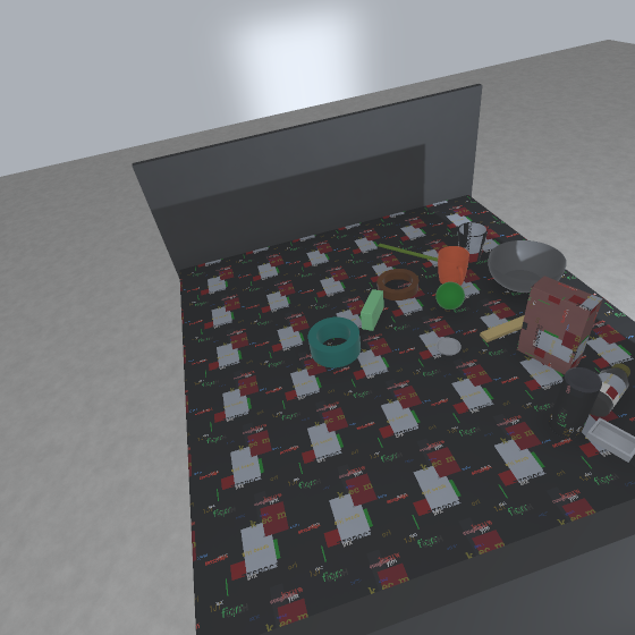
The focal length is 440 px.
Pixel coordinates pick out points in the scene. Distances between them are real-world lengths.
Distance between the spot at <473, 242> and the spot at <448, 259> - 74 mm
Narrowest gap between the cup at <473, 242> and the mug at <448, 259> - 28 mm
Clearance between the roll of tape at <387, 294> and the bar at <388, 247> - 99 mm
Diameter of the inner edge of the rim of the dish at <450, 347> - 49 mm
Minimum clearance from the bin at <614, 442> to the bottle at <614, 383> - 11 mm
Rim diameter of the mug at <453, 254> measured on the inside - 69 mm
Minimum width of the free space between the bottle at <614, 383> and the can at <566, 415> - 30 mm
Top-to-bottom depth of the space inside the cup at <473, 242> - 89 mm
